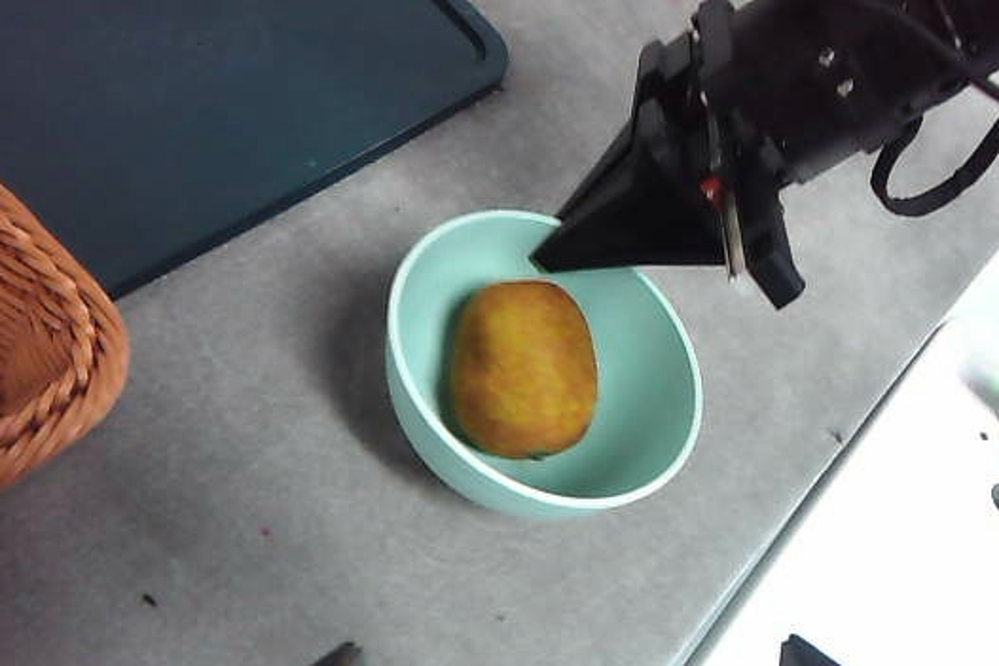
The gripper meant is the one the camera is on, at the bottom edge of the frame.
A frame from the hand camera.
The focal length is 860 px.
Q1. How far does the hand have to reach forward to get level with the orange-brown fruit? Answer in mm. Just the number.
A1. 208

Q2. Which way should I jog the tool to line it up with the orange-brown fruit, left or right?
A2. left

